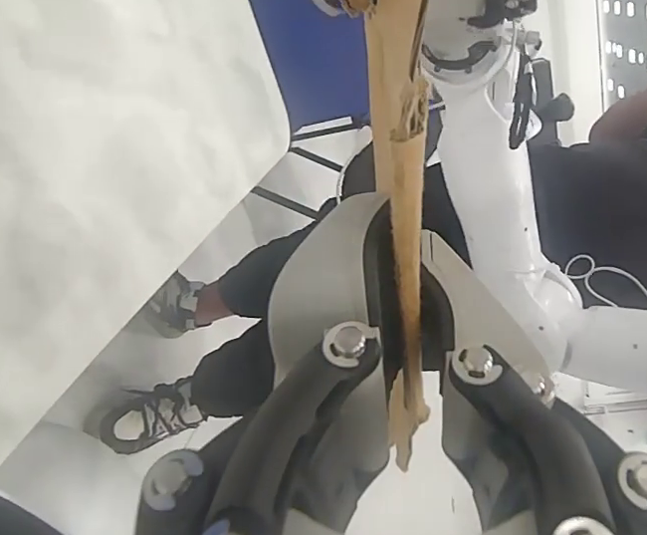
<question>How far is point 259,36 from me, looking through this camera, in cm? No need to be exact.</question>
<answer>55 centimeters</answer>
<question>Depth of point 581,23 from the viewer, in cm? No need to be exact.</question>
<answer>601 centimeters</answer>
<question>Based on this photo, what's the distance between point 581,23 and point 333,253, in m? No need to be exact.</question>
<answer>7.73 meters</answer>
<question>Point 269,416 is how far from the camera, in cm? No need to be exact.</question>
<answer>8 centimeters</answer>
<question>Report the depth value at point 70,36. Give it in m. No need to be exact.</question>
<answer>0.31 meters</answer>
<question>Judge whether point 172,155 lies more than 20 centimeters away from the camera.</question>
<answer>yes</answer>
